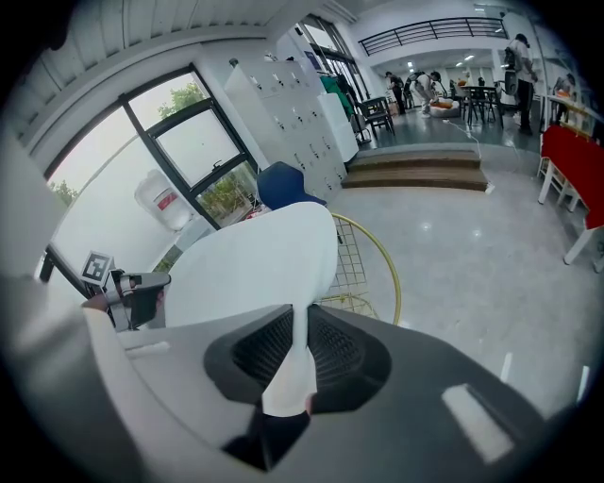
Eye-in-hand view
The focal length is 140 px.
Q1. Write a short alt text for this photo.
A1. Fisheye view of a bright indoor space

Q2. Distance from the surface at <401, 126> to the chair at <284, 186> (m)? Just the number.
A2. 3.07

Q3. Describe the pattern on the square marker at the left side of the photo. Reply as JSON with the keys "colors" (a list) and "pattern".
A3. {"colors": ["black", "white"], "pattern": "blocky, code-like square marking"}

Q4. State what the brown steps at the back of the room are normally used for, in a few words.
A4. Walking between floor levels

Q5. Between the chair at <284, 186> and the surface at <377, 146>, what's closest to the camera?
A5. chair at <284, 186>

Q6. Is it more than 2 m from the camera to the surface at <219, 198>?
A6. no

